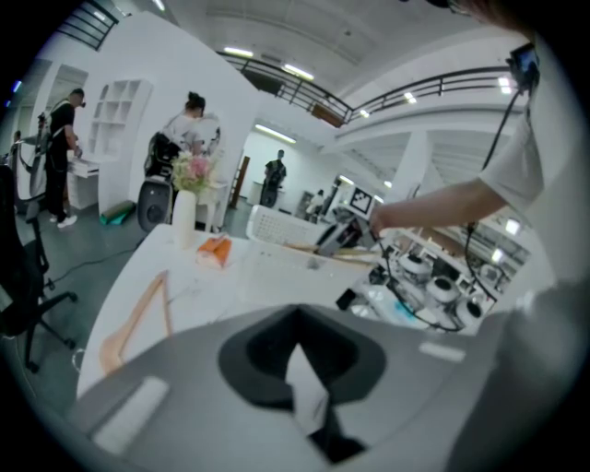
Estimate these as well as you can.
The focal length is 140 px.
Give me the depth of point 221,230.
2.09 m
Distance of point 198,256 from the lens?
0.38 m
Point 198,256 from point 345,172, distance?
5.23 m
